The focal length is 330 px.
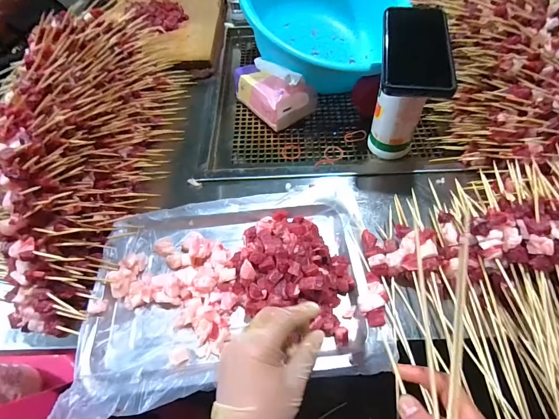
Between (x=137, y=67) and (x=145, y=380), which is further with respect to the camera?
(x=137, y=67)

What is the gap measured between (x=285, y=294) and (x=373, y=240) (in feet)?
0.405

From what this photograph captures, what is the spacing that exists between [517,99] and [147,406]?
53.4cm

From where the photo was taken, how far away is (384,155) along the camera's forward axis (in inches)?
19.93

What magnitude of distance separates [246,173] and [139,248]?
0.583ft

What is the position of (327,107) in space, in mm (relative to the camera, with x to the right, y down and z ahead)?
(87, -184, 591)

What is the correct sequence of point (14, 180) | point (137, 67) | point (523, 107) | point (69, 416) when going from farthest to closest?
point (137, 67)
point (523, 107)
point (14, 180)
point (69, 416)

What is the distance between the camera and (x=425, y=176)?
0.466 metres

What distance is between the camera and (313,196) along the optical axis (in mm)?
433

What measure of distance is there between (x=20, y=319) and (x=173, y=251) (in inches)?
6.86

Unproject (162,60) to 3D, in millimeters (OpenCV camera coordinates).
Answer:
(-211, -270, 601)

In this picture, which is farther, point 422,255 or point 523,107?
point 523,107

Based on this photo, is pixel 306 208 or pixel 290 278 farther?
pixel 306 208

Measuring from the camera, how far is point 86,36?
1.704 feet

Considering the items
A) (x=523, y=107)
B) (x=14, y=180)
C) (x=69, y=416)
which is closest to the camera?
(x=69, y=416)

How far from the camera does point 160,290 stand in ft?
1.232

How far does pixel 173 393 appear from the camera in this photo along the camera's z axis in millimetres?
318

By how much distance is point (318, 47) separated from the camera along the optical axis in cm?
63.6

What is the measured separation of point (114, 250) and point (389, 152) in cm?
40.7

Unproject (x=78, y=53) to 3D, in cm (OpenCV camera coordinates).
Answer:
(-29.9, -23.2, 49.8)

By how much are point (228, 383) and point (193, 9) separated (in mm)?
746

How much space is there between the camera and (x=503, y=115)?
42.5 cm

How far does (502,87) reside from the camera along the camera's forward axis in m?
0.423
